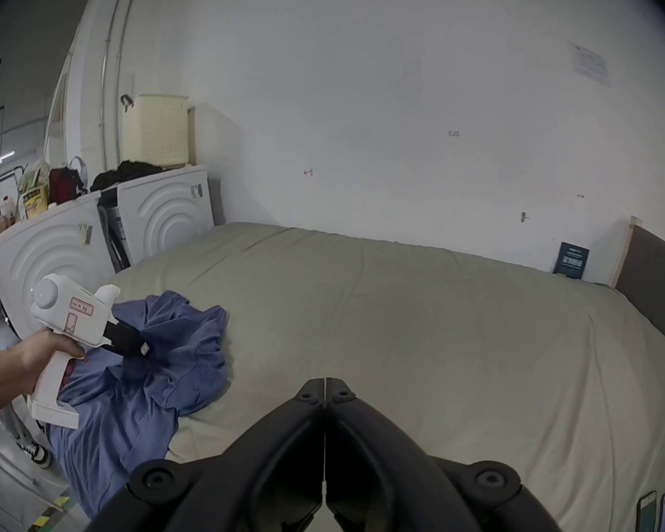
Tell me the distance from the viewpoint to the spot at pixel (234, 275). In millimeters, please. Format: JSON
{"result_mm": 685}
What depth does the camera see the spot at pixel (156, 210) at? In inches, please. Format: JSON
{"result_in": 36.9}
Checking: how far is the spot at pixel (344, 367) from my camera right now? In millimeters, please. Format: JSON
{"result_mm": 382}
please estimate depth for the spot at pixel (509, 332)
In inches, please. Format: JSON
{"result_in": 17.2}
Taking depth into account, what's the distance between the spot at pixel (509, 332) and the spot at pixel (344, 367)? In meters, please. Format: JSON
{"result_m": 0.381}
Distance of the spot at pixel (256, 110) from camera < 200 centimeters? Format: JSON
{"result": true}
